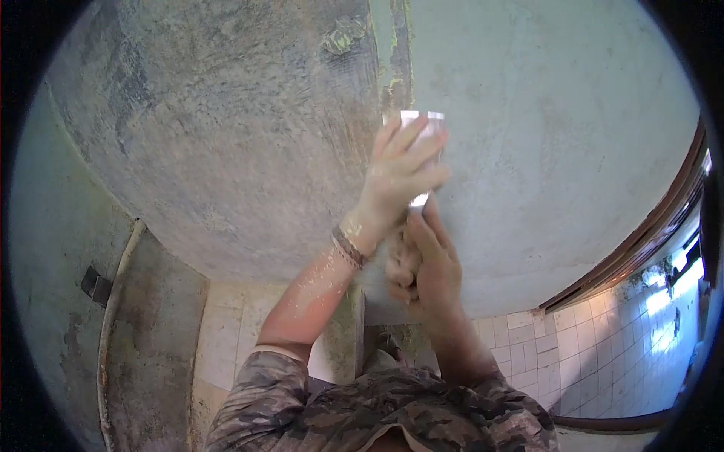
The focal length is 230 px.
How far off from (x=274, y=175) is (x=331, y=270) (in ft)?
0.555

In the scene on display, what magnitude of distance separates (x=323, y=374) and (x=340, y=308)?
21.3 cm

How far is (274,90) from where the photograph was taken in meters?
0.214

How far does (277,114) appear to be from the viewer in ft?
0.793

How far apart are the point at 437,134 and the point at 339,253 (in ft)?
0.591

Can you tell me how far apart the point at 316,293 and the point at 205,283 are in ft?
2.301

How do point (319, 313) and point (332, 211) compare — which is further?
point (332, 211)

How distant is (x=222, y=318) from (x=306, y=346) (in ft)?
1.945

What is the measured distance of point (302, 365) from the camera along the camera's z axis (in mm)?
249

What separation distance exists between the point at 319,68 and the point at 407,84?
95mm

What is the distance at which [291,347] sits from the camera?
0.273 m

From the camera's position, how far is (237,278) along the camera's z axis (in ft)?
2.374

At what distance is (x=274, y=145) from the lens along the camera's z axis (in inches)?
11.05

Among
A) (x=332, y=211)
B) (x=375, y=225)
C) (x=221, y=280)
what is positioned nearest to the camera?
(x=375, y=225)

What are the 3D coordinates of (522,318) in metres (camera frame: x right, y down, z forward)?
(1.056, 0.601, 1.199)

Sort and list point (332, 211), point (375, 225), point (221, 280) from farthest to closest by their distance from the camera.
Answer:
point (221, 280), point (332, 211), point (375, 225)

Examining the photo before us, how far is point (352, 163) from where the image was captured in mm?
310

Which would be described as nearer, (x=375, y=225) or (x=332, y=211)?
(x=375, y=225)

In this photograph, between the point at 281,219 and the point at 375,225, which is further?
the point at 281,219

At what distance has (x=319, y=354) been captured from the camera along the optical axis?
59.4cm

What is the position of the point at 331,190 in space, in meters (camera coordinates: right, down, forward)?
(-0.051, -0.060, 0.352)

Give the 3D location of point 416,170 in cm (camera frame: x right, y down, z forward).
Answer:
(5.5, -6.1, 23.3)

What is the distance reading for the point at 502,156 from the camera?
0.278 metres
